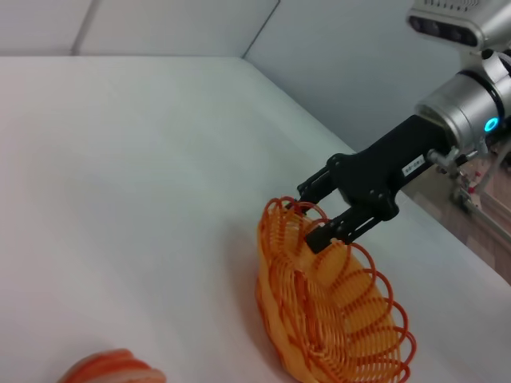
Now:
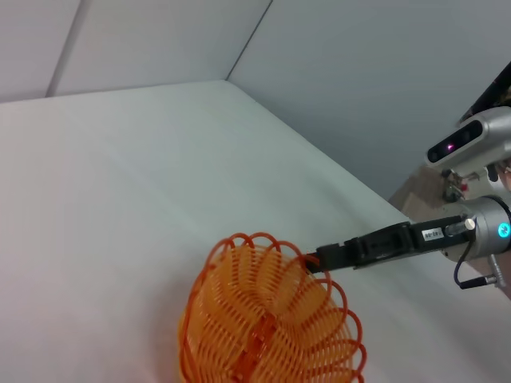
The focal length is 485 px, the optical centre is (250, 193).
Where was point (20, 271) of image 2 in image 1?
[44, 205]
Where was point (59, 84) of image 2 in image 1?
[83, 42]
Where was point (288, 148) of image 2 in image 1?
[301, 127]
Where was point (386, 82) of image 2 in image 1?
[401, 67]
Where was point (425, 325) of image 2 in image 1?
[425, 299]
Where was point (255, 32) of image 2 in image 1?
[274, 11]
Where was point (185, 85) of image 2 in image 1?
[203, 59]
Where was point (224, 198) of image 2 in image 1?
[237, 164]
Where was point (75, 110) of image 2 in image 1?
[97, 69]
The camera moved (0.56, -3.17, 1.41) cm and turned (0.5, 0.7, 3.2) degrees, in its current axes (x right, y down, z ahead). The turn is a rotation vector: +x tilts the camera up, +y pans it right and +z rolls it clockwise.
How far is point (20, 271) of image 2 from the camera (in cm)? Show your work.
Match in image 1: (44, 205)
Lens distortion: small
Corrected for the turn = (44, 205) rotated by (-0.5, -0.7, -3.2) degrees = (38, 221)
Shift in y = 221 - 271 = -50 px
Pixels from centre = 221 - 193 = 28 px
Depth = (focal length * move down - pixels from centre * move ahead) / shift = (485 * (-3.17) - 28 * 1.41) / (-50) = (-1537.45 - 39.48) / (-50) = -1576.93 / (-50) = 31.5 cm
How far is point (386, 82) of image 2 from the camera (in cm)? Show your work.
Match in image 1: (401, 67)
Lens distortion: small
Corrected for the turn = (401, 67) rotated by (-0.5, -0.7, -3.2) degrees = (387, 64)
Shift in y = 64 - 82 = -18 px
Pixels from centre = 64 - 193 = -129 px
Depth = (focal length * move down - pixels from centre * move ahead) / shift = (485 * (-3.17) - (-129) * 1.41) / (-18) = (-1537.45 - (-181.89)) / (-18) = -1355.56 / (-18) = 75.3 cm
